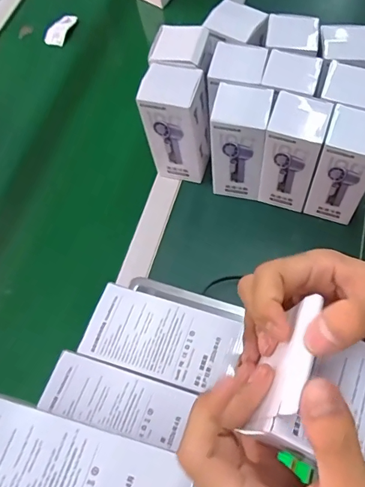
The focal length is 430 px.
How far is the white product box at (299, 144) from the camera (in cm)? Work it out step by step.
Endpoints: (306, 97), (275, 206)
Physical span ≈ 16.1 cm
Span in pixels = √((306 − 275)² + (206 − 97)²) = 113 px
Distance from the camera = focal length × physical span ÷ span in pixels = 430 × 16.1 ÷ 113 = 61.3 cm
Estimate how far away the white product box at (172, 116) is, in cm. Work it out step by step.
Endpoints: (168, 65), (179, 179)
Physical span ≈ 16.7 cm
Span in pixels = √((179 − 168)² + (179 − 65)²) = 115 px
Distance from the camera = focal length × physical span ÷ span in pixels = 430 × 16.7 ÷ 115 = 62.4 cm
